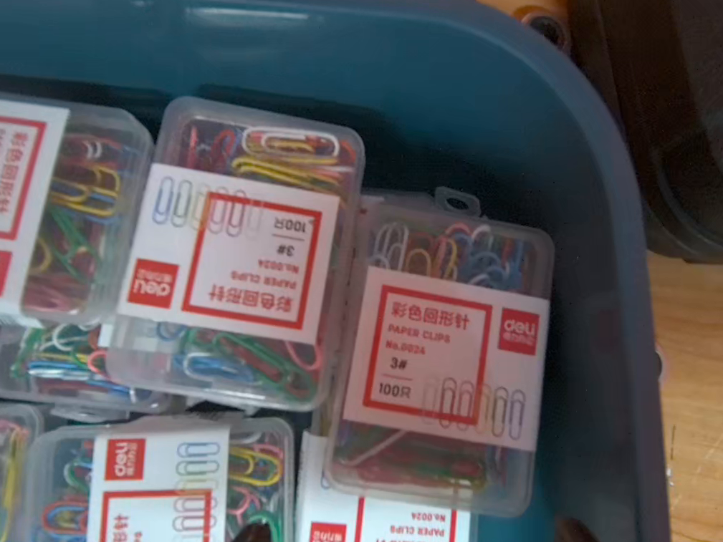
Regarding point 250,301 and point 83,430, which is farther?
point 83,430

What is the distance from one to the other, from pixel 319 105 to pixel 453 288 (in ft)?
0.216

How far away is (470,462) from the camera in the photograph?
11.6 centimetres

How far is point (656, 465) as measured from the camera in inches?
3.70

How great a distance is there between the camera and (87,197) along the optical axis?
0.129 metres

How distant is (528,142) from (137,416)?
13.1cm

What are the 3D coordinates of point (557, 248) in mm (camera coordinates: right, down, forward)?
(55, -6, 128)

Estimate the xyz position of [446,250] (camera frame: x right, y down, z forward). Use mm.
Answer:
(23, -5, 125)

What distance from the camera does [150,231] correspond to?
126mm

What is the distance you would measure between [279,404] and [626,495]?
3.19 inches

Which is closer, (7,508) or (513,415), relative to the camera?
(513,415)

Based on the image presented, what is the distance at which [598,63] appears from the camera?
0.155 meters

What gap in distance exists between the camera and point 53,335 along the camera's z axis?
0.482 feet

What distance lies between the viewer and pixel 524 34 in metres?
0.109

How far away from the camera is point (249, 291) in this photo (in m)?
0.123

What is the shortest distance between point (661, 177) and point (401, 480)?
0.109 metres

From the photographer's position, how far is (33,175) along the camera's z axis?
0.130m

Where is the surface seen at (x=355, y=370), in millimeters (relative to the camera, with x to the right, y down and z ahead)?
(-1, 23, 120)

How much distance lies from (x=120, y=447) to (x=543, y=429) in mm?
121

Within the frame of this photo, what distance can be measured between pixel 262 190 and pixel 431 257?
4.7cm

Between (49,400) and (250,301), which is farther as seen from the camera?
(49,400)
